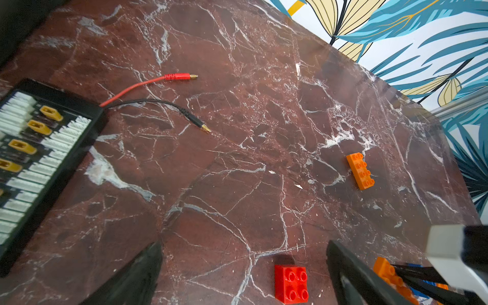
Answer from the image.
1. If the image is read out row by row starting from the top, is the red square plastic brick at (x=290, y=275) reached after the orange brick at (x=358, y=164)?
Yes.
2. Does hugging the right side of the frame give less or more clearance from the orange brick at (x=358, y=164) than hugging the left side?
Less.
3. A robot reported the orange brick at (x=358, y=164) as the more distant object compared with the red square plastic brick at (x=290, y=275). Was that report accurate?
Yes.
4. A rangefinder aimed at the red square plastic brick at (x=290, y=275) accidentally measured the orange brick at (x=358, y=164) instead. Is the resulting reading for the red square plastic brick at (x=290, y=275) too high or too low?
Too high.
